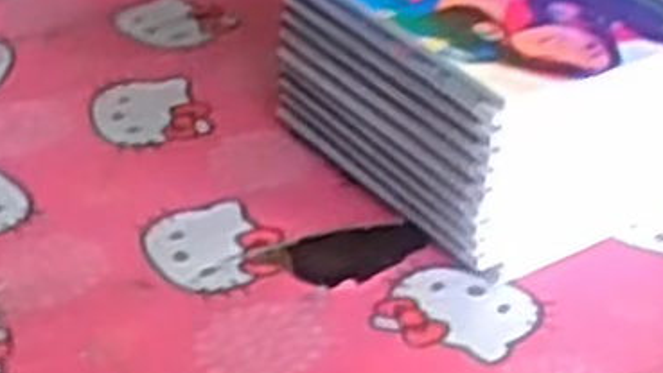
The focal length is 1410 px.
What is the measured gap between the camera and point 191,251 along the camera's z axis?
2.603ft

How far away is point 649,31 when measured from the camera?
2.533 feet

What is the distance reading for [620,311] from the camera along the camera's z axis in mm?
755

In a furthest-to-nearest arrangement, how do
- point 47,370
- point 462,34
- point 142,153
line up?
point 142,153 > point 462,34 > point 47,370

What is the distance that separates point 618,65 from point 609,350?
0.152 m

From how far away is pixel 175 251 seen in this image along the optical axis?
0.795 metres

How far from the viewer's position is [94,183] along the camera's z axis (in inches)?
33.40

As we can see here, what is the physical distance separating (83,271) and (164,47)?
10.67 inches

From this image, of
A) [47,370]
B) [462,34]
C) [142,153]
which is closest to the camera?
[47,370]

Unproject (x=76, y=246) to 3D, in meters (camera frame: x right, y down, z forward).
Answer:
(-0.141, 0.034, 0.793)

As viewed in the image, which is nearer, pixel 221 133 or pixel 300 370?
pixel 300 370

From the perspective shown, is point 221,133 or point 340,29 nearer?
point 340,29

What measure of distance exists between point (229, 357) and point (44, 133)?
0.254 metres

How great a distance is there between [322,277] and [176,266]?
0.081 m

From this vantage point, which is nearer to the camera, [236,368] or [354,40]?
[236,368]

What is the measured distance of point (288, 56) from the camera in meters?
0.851

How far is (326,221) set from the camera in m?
0.815

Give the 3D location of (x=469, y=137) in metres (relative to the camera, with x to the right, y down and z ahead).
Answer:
(0.070, -0.025, 0.718)

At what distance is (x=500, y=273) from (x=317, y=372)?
4.91 inches

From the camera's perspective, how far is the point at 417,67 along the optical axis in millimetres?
752

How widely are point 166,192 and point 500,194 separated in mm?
217

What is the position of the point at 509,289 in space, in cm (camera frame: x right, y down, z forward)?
(9.6, 5.6, 76.2)

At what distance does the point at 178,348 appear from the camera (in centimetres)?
71.7
